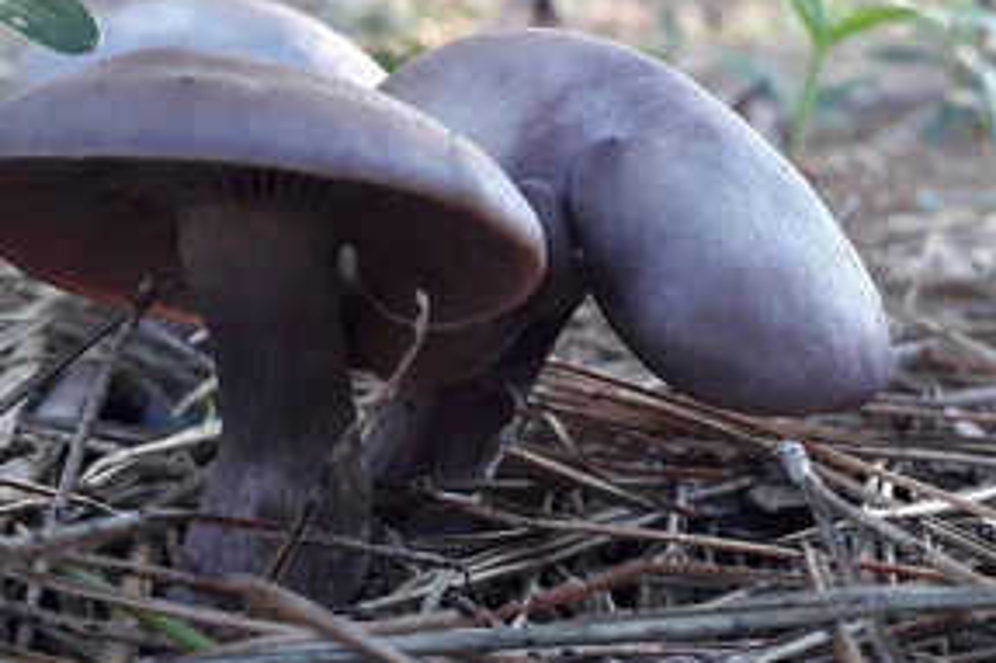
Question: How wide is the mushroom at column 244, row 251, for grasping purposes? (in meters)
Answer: Approximately 0.065 meters.

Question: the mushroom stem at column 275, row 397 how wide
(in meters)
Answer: The mushroom stem at column 275, row 397: about 0.016 meters.

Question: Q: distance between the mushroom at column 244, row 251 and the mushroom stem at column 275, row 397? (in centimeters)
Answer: About 1.9 centimeters, straight-line.

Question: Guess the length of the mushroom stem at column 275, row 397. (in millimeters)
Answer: Best guess, 47 millimeters.

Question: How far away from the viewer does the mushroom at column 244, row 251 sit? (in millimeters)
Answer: The depth is 276 millimeters.

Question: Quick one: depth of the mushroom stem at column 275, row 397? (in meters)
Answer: The mushroom stem at column 275, row 397 sits about 0.280 meters away.

